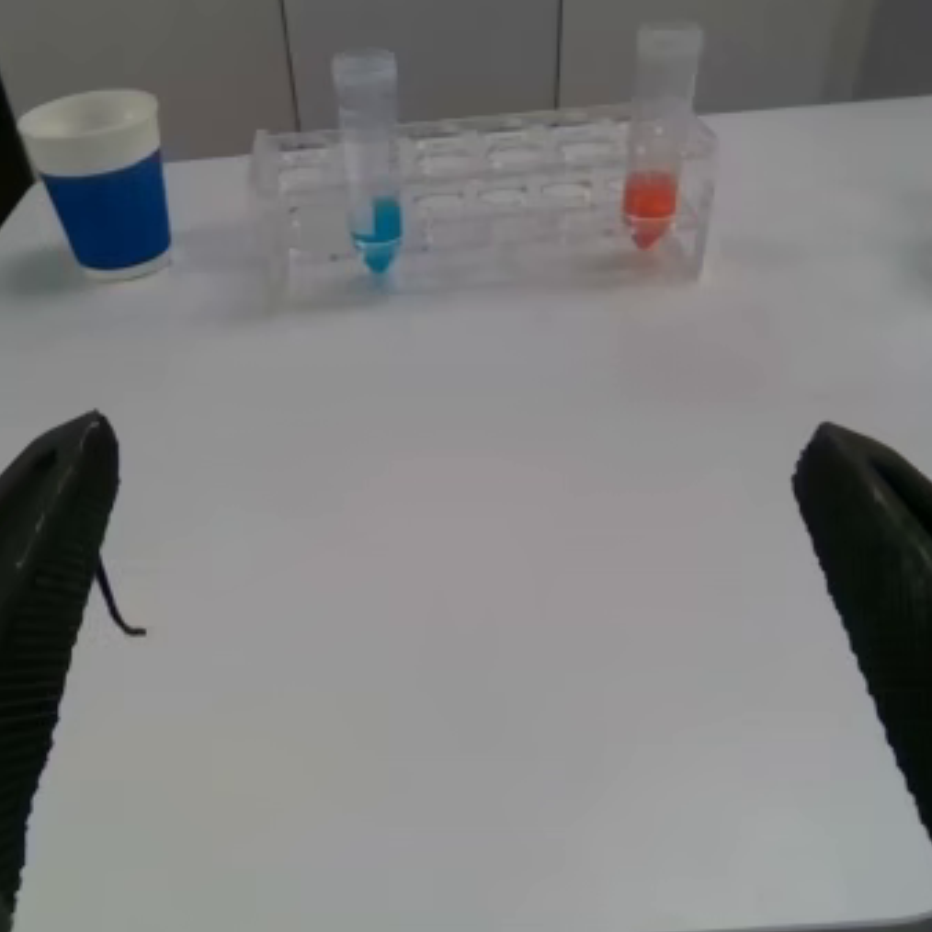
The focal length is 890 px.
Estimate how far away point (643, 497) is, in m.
0.358
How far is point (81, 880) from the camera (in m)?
0.258
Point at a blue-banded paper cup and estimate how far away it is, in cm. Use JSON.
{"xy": [92, 136], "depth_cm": 47.4}
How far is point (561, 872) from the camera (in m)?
0.248
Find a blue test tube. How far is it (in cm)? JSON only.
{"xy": [362, 67], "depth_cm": 43.5}
